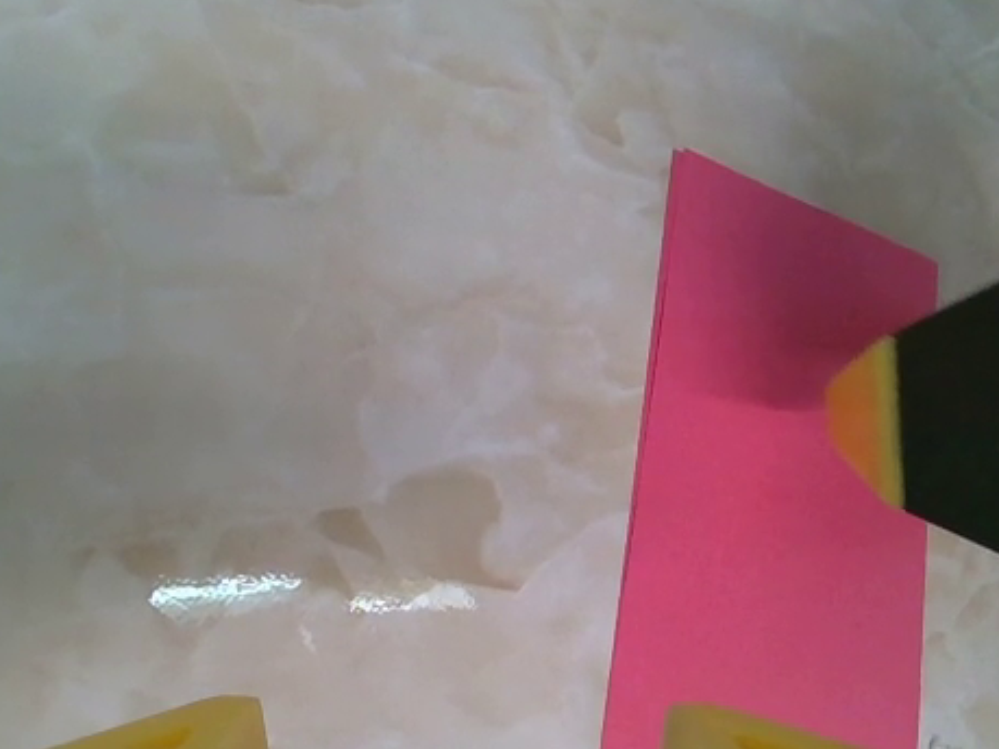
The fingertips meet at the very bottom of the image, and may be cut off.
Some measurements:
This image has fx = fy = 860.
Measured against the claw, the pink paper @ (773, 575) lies right.
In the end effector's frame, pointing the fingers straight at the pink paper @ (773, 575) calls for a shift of 7.7 centimeters to the right and 5.4 centimeters down.
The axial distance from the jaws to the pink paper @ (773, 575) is 10.6 centimeters.
